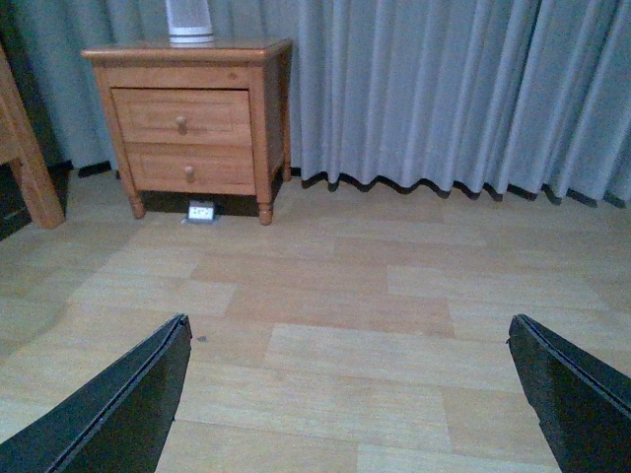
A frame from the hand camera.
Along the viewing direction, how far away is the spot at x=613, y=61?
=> 109.2 cm
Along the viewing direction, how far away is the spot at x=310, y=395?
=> 71.3 cm
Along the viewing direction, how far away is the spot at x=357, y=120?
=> 131.0 cm
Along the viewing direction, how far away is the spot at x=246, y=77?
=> 97.8 cm
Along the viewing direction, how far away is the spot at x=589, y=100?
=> 116.5 cm
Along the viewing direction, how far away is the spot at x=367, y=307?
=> 91.6 cm
